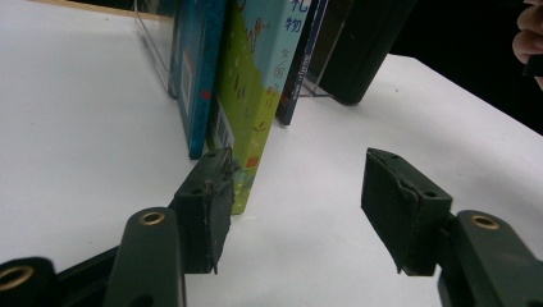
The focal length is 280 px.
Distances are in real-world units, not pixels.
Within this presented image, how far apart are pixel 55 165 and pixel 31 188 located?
0.018 metres

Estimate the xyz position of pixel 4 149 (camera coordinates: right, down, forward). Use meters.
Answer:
(-0.147, -0.003, 0.151)

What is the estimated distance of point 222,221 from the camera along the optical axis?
8.3 centimetres

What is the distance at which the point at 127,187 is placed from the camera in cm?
15.7

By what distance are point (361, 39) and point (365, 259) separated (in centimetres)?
22.2

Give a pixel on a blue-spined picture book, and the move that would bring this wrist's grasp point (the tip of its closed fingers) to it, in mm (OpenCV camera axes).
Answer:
(197, 70), offset (-50, -53, 37)

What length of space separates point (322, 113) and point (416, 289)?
185mm

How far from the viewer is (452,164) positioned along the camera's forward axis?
0.303 metres

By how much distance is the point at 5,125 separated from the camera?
163mm

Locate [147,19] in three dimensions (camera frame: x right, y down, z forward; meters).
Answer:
(-0.118, -0.128, 0.263)

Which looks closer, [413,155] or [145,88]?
[145,88]

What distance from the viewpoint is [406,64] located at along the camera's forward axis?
58.2cm

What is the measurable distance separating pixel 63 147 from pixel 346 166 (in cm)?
20.2

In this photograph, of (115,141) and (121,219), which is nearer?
(121,219)

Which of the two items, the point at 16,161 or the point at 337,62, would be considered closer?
the point at 16,161

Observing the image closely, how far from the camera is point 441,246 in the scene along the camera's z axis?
7.1 cm

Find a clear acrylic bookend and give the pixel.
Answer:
(150, 39)

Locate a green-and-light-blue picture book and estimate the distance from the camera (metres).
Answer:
(256, 90), 0.114 metres

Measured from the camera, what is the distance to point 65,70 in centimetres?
21.8

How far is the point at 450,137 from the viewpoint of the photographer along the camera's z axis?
358 millimetres
